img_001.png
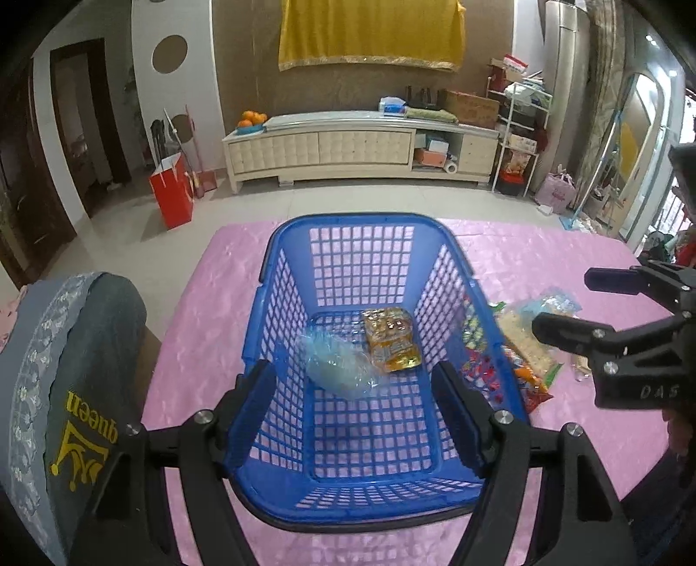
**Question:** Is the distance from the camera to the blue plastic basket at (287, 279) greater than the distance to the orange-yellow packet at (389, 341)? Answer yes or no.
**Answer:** no

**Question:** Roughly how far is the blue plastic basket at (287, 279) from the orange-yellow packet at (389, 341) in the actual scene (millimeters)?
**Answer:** about 138 millimetres

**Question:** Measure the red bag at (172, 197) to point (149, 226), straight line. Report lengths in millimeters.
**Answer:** about 387 millimetres

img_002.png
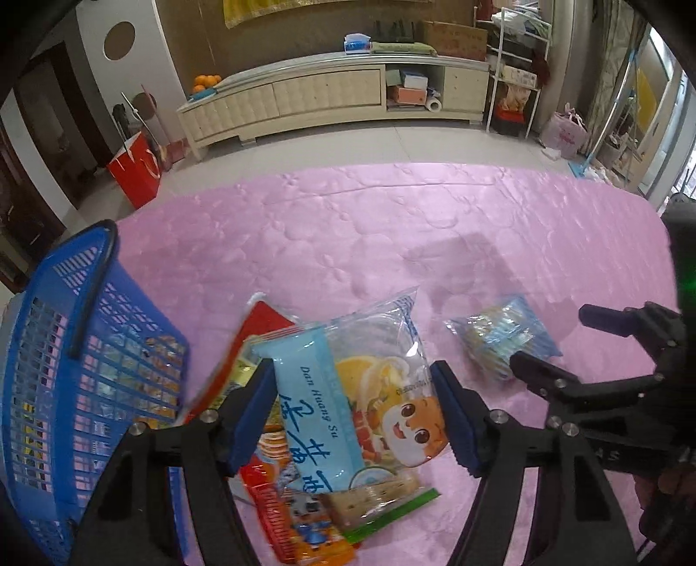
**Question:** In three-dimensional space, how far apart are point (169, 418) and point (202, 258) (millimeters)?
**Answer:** about 176 millimetres

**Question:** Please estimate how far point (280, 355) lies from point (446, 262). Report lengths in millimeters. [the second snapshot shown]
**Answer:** about 178 millimetres

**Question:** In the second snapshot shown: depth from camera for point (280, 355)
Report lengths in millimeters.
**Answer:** about 112 millimetres

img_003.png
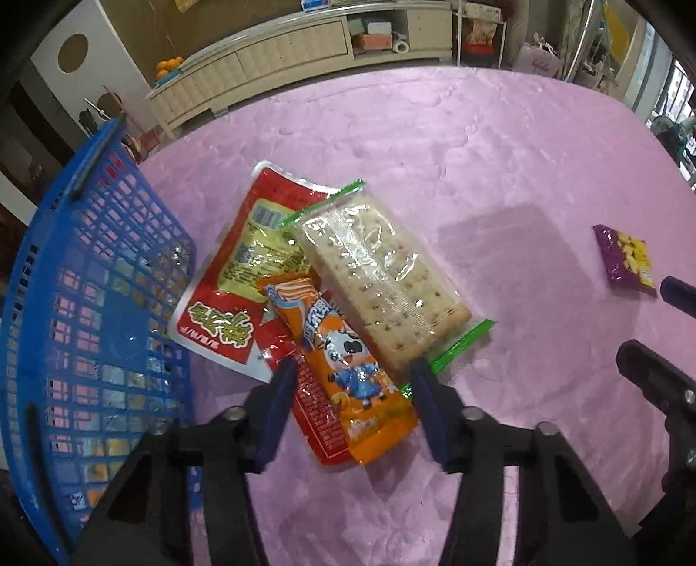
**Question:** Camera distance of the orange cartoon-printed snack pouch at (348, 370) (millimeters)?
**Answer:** about 108 millimetres

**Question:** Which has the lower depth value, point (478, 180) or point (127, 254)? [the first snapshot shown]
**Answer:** point (127, 254)

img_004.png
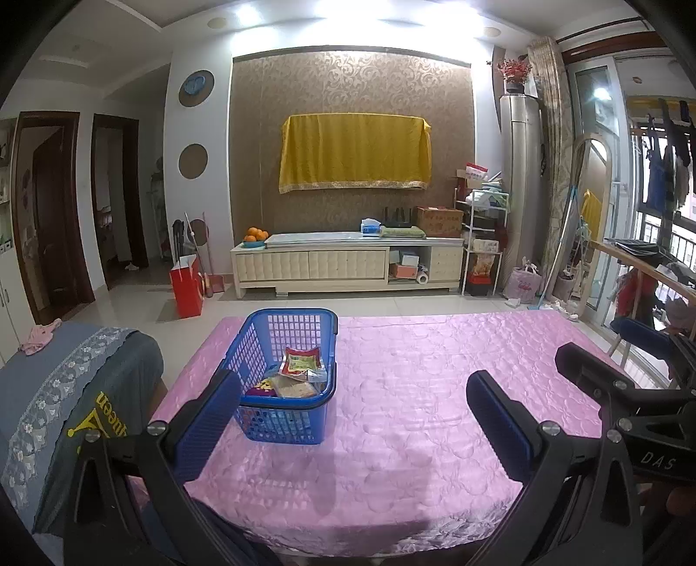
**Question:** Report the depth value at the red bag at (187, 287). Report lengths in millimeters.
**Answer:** about 1572 millimetres

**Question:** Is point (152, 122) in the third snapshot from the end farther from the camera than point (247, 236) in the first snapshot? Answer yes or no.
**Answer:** yes

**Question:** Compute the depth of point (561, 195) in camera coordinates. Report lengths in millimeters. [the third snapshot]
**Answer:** about 163 millimetres

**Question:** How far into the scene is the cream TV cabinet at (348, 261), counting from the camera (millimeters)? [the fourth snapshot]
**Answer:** about 1888 millimetres

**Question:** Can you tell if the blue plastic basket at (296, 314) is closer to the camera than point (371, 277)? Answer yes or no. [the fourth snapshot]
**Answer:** yes

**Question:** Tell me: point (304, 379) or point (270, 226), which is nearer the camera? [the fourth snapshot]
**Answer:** point (304, 379)

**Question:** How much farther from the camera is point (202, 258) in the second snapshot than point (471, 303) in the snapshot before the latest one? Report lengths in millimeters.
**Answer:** 117 millimetres

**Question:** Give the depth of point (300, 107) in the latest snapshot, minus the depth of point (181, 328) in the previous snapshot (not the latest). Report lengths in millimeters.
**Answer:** 1606 millimetres

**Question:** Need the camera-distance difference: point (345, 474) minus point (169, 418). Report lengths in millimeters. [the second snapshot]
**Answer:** about -59 millimetres

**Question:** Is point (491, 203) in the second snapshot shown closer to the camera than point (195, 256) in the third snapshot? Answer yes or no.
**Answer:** no

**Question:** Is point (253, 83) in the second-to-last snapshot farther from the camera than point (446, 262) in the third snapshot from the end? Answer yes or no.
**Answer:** yes

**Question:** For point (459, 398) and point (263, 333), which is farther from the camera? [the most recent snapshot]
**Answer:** point (263, 333)

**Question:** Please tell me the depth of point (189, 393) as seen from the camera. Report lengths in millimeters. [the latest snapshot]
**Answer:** about 459 millimetres

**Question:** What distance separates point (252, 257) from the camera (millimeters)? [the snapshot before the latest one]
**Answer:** about 158 millimetres

